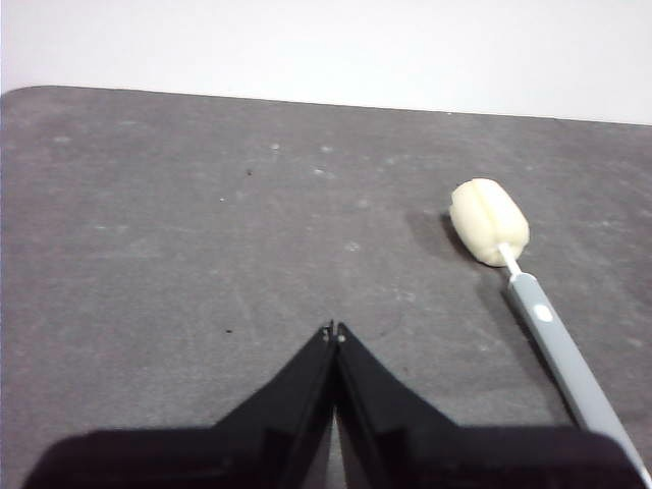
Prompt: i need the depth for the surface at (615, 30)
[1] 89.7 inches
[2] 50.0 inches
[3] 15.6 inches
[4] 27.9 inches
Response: [4] 27.9 inches

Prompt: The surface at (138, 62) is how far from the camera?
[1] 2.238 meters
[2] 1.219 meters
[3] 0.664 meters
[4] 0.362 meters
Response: [3] 0.664 meters

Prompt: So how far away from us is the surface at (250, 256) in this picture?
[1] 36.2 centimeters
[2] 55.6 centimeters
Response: [1] 36.2 centimeters

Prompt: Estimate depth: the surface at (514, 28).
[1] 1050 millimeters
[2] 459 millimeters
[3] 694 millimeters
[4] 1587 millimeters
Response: [3] 694 millimeters

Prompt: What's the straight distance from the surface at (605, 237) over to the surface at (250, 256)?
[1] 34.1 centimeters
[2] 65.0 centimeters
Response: [1] 34.1 centimeters

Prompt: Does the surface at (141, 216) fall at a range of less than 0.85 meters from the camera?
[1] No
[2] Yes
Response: [2] Yes

